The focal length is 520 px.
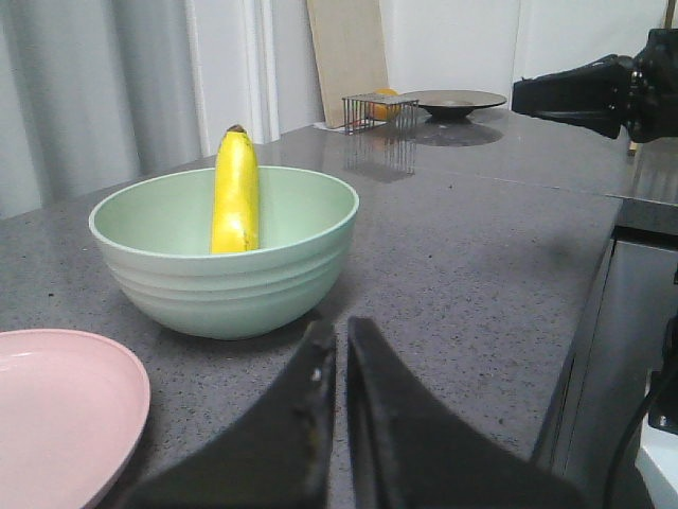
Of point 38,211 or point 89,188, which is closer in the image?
point 38,211

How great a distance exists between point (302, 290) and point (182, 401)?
0.103 metres

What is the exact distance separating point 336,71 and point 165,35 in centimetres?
37.8

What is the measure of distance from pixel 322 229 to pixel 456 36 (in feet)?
3.150

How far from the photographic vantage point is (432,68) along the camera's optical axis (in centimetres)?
129.8

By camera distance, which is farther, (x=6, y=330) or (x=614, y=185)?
(x=614, y=185)

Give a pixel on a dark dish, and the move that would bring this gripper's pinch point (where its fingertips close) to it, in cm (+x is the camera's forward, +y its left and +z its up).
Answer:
(455, 104), offset (106.6, -26.0, 32.4)

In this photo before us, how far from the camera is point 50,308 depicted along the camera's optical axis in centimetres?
43.8

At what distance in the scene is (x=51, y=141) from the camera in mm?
699

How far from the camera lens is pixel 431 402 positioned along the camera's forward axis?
0.256 ft

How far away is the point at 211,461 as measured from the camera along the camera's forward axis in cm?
6.0

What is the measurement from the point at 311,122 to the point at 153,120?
354 millimetres

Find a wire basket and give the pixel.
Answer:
[376,108]

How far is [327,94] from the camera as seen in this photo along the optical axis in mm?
1043

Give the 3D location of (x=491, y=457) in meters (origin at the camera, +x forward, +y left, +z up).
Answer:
(0.062, -0.018, -0.026)

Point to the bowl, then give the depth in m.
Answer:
(235, 292), 0.323 m

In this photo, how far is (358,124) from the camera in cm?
106.9

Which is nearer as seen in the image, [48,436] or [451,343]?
[48,436]

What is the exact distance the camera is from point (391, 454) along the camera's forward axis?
0.062m

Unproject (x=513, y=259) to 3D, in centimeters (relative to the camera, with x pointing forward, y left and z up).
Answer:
(51.8, -17.1, -2.5)
